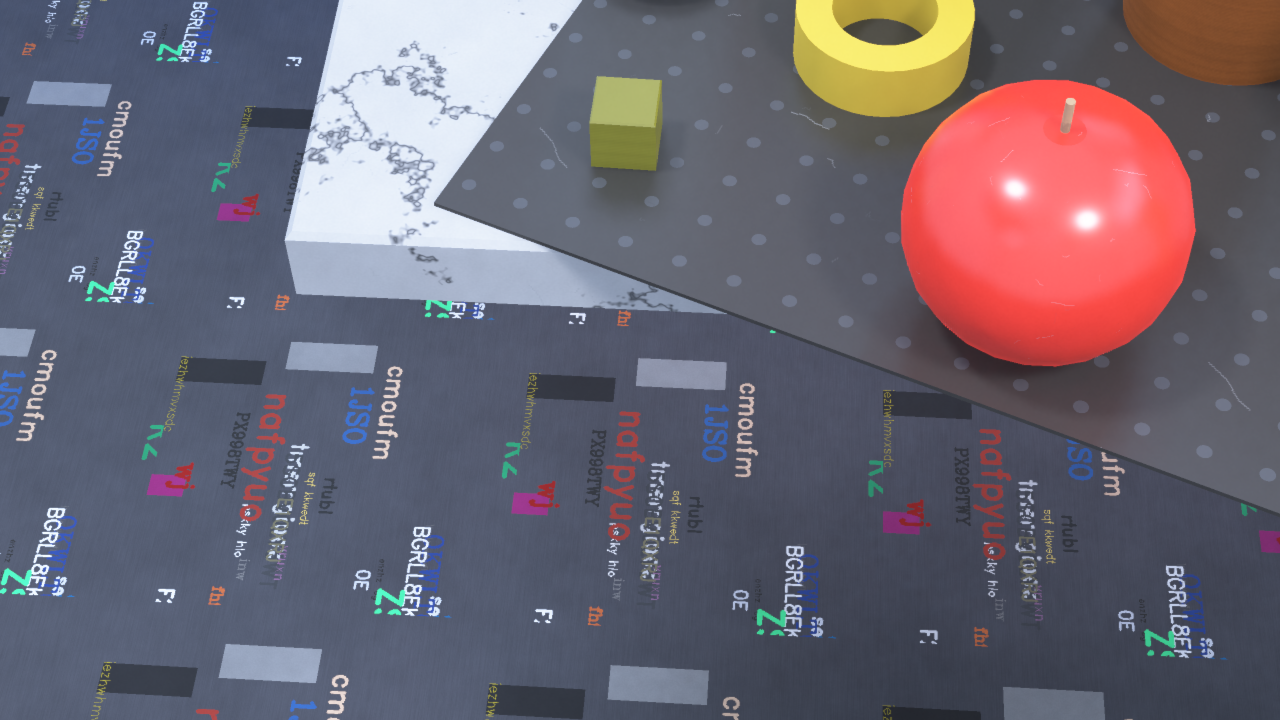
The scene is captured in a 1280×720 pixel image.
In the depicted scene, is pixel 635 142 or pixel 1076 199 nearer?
pixel 1076 199

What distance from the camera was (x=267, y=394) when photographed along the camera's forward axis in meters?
1.430

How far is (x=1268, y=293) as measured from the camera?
1.977ft

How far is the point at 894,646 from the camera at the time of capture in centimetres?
130.6

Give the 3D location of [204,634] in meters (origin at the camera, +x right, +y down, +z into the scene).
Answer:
(-0.267, 0.168, 1.317)

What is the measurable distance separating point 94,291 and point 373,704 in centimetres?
38.9

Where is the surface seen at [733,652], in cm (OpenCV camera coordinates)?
(5.7, 17.7, 130.5)

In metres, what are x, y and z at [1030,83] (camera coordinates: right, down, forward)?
(0.102, -0.072, 0.564)

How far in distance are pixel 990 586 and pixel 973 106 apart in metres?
0.806

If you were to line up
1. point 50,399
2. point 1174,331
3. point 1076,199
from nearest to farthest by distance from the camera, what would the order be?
point 1076,199 → point 1174,331 → point 50,399

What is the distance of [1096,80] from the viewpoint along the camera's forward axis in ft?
2.148

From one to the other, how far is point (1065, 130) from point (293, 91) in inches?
44.50

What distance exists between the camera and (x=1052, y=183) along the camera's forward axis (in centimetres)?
53.7

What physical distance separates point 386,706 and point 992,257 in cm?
81.5

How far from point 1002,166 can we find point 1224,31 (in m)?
0.130

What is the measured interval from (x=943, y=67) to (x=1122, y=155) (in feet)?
0.350

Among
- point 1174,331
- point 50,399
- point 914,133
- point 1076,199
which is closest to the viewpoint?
point 1076,199

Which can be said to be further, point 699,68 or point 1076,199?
point 699,68

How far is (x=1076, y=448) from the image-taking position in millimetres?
1394

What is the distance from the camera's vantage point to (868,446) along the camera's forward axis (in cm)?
139.7

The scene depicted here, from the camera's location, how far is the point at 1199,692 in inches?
50.54

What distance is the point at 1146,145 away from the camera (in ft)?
1.798
